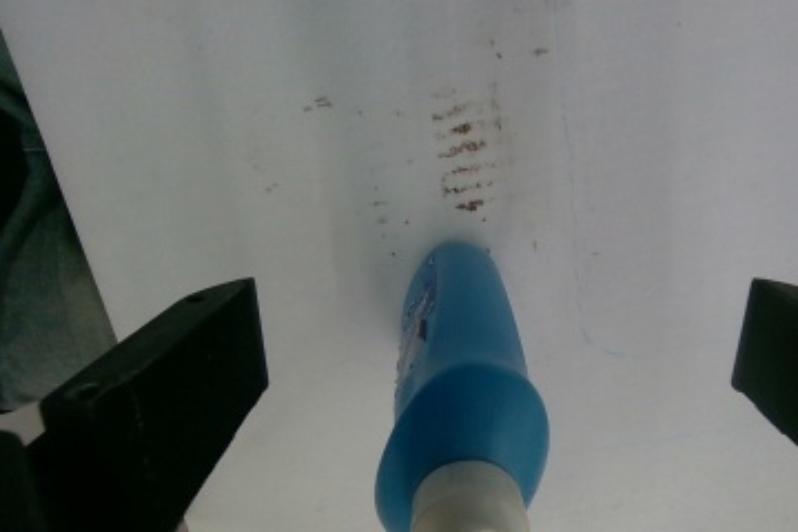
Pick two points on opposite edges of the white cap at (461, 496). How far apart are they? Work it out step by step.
Real size: about 3.0 cm
Opposite edges: (415, 496), (519, 496)
Size in pixels = 519 - 415 = 104 px
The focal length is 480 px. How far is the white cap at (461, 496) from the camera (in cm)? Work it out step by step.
Depth = focal length * real size / size in pixels = 480 * 3.0 / 104 = 13.8 cm
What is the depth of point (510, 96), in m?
0.277
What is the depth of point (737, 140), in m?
0.288
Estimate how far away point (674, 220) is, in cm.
30.1
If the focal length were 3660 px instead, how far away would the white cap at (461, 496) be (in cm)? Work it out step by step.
Depth = focal length * real size / size in pixels = 3660 * 3.0 / 104 = 105.6 cm
